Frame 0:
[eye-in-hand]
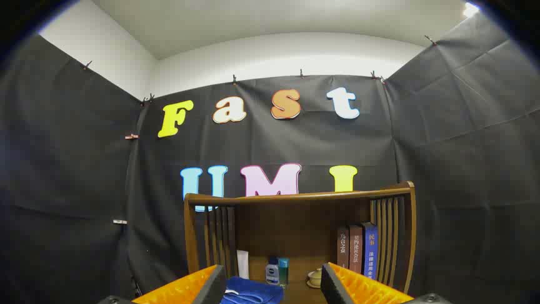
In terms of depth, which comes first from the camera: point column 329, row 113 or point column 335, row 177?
point column 335, row 177
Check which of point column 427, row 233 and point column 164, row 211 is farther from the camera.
point column 164, row 211
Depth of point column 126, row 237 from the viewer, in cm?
about 99.1 centimeters
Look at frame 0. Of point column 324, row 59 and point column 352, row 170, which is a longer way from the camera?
point column 324, row 59
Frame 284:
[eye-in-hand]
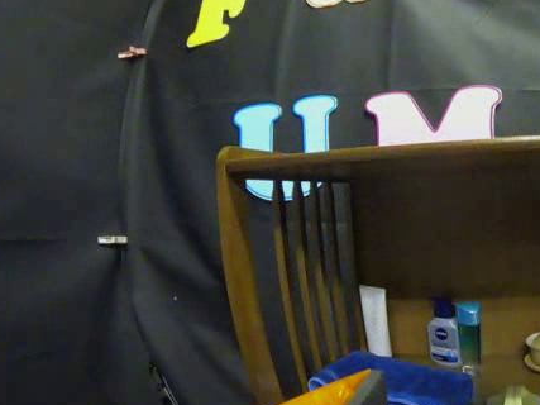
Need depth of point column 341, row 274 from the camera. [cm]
about 64.0 centimeters
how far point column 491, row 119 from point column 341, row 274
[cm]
about 56.2 centimeters
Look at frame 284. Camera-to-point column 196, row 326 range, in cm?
about 131.0 centimeters
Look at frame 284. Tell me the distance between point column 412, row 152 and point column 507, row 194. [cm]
about 35.7 centimeters
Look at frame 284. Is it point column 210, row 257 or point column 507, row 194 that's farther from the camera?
point column 210, row 257
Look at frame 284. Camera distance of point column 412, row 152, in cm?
about 32.7 centimeters
